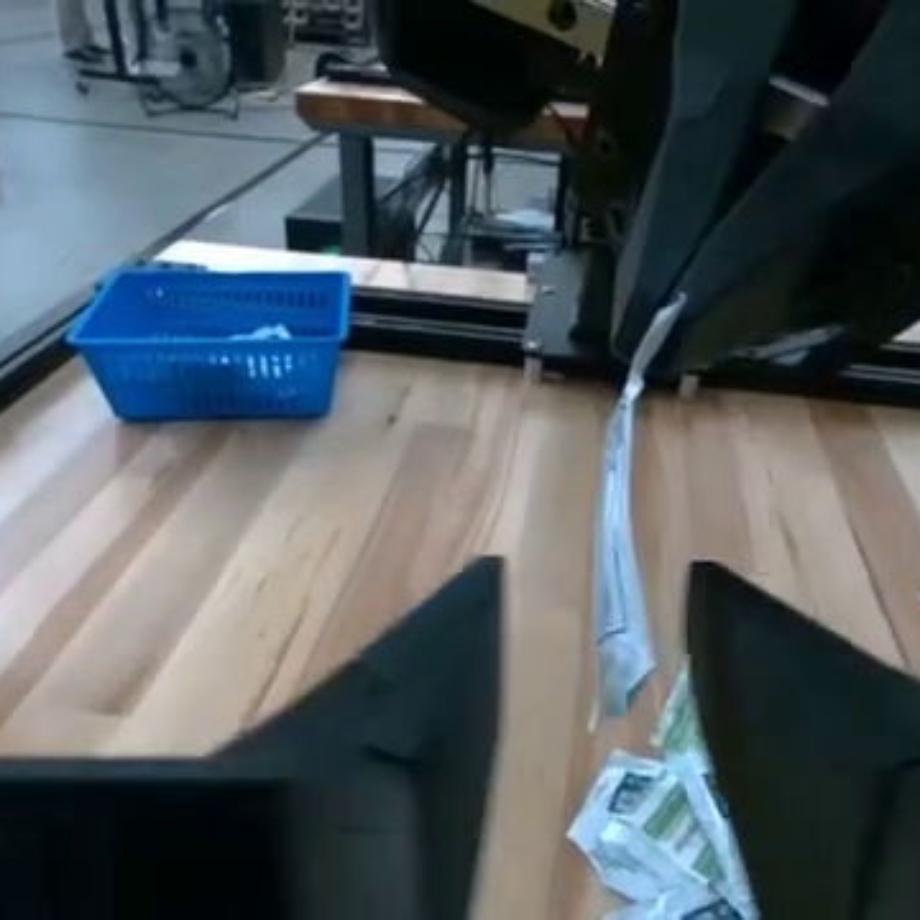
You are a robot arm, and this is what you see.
With the gripper opened to 30cm, will the blue bin seen at (185, 310) fit between the fingers?
A: No B: Yes
B
